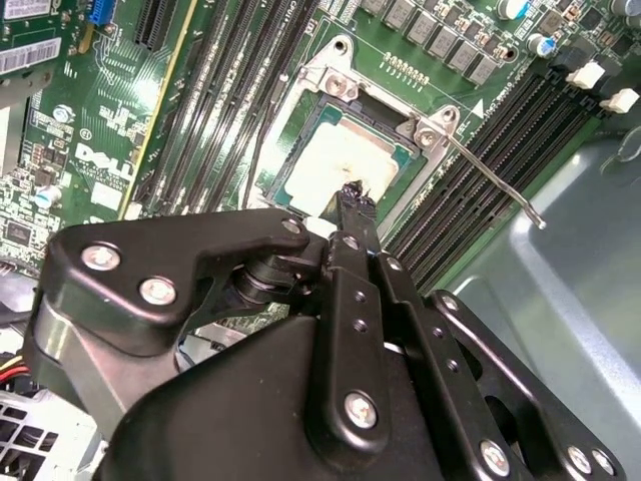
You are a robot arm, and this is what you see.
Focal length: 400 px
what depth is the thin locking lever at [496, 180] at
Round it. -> Looks like 0.19 metres.
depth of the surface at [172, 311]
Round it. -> Close to 0.07 metres.
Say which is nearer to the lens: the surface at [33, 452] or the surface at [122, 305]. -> The surface at [122, 305] sits closer.
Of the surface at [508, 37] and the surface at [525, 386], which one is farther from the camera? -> That would be the surface at [508, 37].
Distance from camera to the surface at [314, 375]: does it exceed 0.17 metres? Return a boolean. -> false
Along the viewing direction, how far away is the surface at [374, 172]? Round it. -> Its depth is about 0.18 metres.
